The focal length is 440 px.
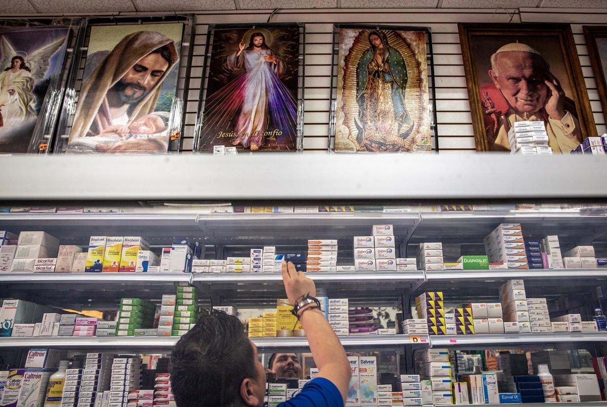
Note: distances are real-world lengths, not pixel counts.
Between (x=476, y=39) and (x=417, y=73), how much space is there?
0.74 metres

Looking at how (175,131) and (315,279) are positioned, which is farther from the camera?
(175,131)

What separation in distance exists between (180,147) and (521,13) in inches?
138

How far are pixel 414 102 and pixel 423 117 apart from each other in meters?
0.17

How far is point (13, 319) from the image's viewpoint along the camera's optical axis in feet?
2.91

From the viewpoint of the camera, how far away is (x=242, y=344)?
781mm

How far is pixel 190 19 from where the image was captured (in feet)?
14.0

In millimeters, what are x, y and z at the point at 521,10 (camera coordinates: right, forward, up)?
(2121, 4328, 1880)

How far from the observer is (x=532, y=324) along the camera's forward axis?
52.6 inches

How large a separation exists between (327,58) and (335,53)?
3.5 inches

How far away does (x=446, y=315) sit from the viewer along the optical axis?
147cm

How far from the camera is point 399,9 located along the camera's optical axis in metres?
4.36

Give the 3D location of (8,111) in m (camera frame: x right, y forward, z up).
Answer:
(-2.59, 3.90, 0.81)

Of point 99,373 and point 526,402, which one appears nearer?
point 99,373

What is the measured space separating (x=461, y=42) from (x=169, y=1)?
2.82m

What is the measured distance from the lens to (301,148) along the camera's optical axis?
3.82 metres

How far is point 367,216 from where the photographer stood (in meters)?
0.79

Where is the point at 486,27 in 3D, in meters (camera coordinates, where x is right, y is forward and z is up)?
(1.74, 4.22, 1.67)

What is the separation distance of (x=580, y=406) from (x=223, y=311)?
67cm

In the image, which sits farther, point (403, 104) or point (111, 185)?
point (403, 104)

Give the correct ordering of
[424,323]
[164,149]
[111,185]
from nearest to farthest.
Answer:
1. [111,185]
2. [424,323]
3. [164,149]

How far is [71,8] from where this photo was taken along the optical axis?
4.38m

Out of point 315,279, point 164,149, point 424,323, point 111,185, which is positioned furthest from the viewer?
point 164,149
